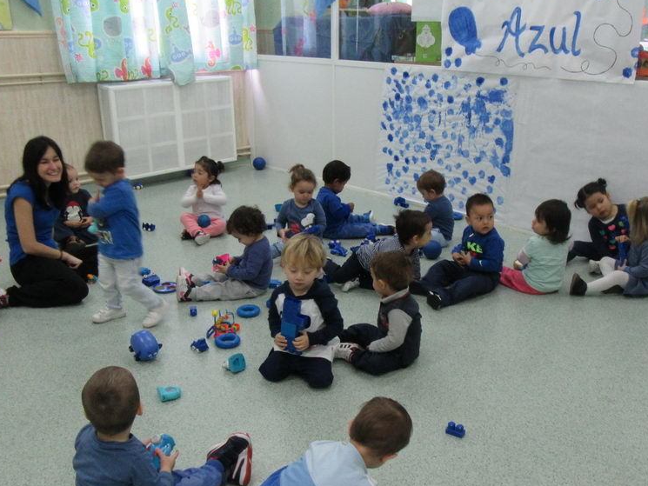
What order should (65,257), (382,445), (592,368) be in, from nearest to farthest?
(382,445), (592,368), (65,257)

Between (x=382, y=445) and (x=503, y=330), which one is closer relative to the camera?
(x=382, y=445)

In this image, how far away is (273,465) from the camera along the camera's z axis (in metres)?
2.21

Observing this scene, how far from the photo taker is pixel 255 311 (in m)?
3.37

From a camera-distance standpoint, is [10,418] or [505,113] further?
[505,113]

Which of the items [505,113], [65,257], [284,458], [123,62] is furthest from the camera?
[123,62]

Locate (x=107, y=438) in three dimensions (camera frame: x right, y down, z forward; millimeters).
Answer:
(-570, 516, 1685)

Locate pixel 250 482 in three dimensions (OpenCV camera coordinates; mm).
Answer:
(-246, 809, 2129)

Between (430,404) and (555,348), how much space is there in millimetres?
834

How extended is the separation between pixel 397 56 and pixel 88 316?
3181mm

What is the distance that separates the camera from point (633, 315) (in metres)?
3.37

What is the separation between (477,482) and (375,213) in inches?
123

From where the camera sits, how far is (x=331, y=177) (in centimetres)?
430

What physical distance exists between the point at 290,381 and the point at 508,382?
0.95 m

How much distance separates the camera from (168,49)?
570 centimetres

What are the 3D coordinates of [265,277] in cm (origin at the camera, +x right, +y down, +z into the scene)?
(-32, 20, 359)

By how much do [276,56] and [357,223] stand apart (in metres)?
2.45

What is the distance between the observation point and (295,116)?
6.17 metres

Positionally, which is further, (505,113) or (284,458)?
(505,113)

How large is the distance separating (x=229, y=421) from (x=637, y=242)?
254 centimetres

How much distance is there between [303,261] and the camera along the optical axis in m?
2.54

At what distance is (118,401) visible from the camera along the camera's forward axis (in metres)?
1.63

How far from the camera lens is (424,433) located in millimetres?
2379
